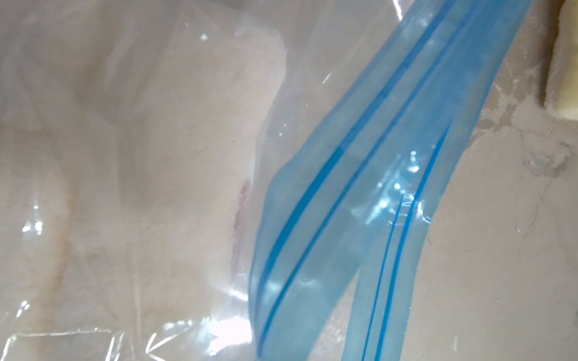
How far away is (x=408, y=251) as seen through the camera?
9.64 inches

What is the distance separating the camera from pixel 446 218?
25.2 centimetres

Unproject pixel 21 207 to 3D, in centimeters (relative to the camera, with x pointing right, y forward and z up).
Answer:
(-11.8, 14.6, -1.1)

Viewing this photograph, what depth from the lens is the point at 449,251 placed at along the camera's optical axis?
25.6cm

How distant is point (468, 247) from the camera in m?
0.261

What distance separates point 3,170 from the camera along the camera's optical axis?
14.6 centimetres

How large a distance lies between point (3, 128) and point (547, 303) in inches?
15.05

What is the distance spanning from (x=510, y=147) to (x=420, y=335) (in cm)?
14.2

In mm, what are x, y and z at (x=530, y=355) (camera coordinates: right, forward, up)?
(196, 293, -134)

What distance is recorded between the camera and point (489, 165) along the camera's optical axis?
259mm

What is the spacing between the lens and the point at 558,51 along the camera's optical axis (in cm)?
25.9

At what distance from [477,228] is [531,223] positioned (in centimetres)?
5.1

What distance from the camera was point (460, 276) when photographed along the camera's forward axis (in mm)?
262

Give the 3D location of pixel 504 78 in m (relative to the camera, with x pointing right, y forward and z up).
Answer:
(0.148, 0.254, 0.066)

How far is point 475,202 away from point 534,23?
0.401 feet

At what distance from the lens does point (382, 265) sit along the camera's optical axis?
240 millimetres
